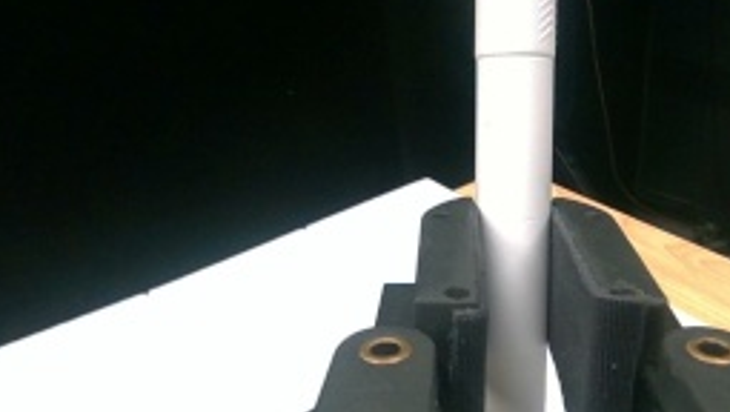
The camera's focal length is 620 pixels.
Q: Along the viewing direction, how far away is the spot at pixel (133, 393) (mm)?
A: 373 mm
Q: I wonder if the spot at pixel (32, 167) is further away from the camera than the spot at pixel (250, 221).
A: No
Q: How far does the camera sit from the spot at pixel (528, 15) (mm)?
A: 77 mm
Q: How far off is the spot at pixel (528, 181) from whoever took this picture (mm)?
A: 81 mm
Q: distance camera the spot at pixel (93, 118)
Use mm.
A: 883 mm
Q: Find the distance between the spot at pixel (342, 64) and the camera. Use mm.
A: 1061 mm
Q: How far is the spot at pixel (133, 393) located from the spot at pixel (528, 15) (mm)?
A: 358 mm
